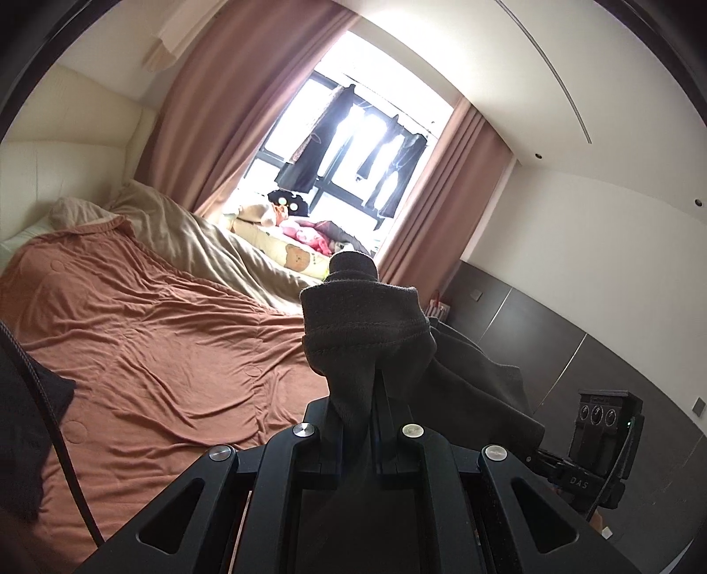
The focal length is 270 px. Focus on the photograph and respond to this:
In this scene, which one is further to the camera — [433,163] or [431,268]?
[431,268]

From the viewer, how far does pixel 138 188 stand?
892mm

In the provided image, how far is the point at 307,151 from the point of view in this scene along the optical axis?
165.7 cm

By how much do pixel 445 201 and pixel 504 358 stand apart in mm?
1218

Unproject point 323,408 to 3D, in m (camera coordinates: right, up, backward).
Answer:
(-0.012, -0.038, -0.094)

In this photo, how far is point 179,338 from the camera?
674 millimetres

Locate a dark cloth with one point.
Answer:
(26, 419)

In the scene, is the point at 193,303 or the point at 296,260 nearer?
the point at 193,303

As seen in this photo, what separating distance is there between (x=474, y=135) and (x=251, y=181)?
1.679 metres

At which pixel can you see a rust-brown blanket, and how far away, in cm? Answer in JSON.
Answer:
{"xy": [154, 353], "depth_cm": 56.3}

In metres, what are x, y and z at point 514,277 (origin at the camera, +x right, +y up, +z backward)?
(1.201, 0.212, -1.802)

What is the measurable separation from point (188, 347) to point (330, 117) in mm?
1732

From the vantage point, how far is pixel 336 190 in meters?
2.208

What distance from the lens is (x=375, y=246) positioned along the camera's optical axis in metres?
2.355

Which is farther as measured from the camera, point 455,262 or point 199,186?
point 455,262

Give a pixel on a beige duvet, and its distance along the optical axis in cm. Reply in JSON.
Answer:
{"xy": [212, 247], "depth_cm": 108.3}

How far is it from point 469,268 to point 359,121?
1548 mm

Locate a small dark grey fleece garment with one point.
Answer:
(366, 322)

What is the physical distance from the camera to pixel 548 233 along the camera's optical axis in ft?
5.300

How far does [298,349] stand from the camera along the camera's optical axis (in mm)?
956

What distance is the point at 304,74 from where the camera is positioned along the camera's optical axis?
3.682 ft
